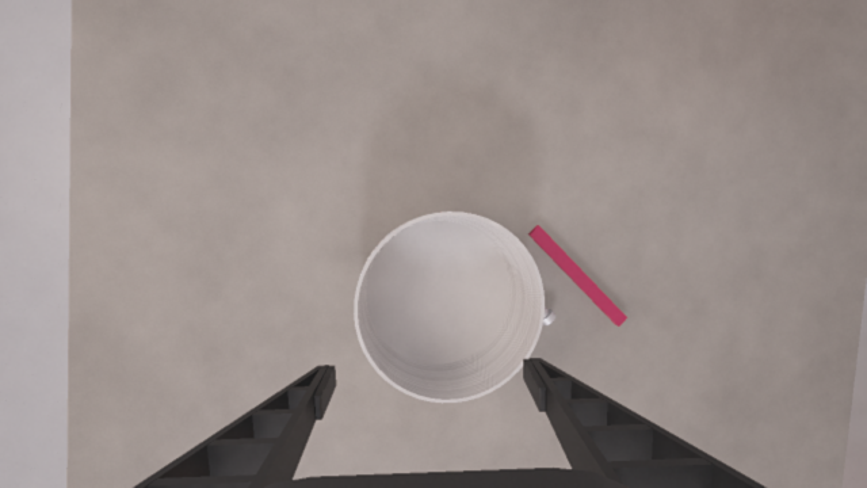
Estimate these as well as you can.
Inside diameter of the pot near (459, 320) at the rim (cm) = 11.5
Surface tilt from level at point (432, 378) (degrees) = 85
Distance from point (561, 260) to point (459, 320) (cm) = 8.8
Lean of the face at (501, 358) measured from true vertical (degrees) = 4
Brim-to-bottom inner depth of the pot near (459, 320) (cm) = 5.4
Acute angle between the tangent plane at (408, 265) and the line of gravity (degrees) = 90
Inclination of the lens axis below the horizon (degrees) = 82
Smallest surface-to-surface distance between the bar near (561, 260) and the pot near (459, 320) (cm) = 2.4
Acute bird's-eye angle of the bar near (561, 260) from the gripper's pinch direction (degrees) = 46
